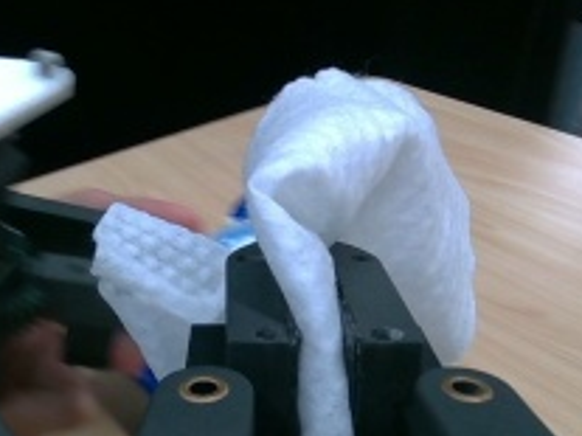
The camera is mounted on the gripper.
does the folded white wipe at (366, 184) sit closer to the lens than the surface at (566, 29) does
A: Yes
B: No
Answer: A
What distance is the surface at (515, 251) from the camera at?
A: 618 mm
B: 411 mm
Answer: B
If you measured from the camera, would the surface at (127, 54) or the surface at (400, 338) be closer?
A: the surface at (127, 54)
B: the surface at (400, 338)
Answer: B
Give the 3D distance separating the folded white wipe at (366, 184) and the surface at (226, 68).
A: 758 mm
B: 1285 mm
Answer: B
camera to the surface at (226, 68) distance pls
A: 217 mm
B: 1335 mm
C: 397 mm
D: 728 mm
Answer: B
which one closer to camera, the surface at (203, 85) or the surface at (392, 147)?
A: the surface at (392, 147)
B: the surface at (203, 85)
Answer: A
